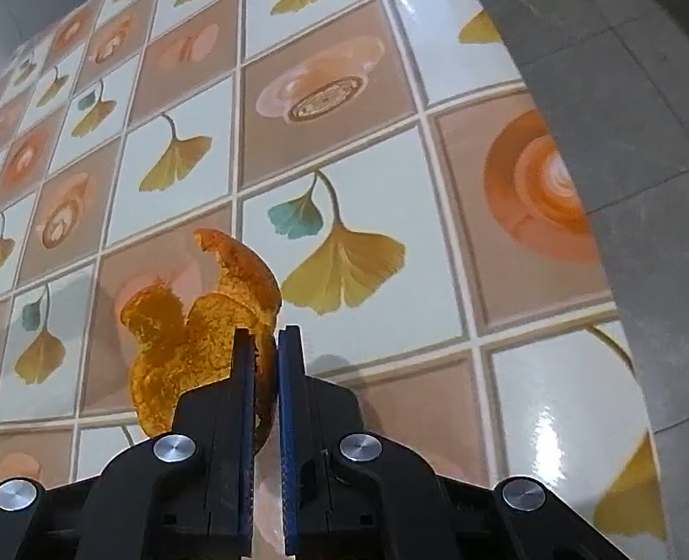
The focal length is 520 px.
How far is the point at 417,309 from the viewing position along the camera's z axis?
17.3 centimetres

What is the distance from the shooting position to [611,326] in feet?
0.465

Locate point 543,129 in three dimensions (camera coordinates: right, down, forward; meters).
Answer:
(0.075, -0.053, 0.178)

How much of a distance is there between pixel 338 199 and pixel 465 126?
5.9 cm

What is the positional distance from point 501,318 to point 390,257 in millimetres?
47

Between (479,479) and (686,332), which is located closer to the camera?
(479,479)

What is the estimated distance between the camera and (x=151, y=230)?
25.9 centimetres

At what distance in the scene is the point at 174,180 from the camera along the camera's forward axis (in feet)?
0.878

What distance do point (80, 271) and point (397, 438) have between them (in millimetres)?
214

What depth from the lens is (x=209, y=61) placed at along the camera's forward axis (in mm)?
304

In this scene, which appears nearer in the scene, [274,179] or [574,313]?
[574,313]

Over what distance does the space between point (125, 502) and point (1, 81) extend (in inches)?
28.24

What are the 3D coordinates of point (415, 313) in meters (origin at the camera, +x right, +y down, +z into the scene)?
(0.024, 0.011, 0.172)

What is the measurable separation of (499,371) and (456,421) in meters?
0.019

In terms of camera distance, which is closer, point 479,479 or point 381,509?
point 381,509

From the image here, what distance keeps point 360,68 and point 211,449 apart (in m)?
0.202

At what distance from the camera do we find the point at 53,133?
14.97 inches

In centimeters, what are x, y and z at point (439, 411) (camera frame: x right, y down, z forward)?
(3.0, 4.0, 15.4)

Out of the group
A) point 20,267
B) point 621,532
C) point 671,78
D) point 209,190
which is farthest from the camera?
point 671,78

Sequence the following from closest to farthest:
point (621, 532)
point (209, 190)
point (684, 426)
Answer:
point (621, 532), point (209, 190), point (684, 426)

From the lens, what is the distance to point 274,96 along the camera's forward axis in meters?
0.256

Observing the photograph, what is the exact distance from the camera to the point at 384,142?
0.208 metres

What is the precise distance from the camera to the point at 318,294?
0.194 m
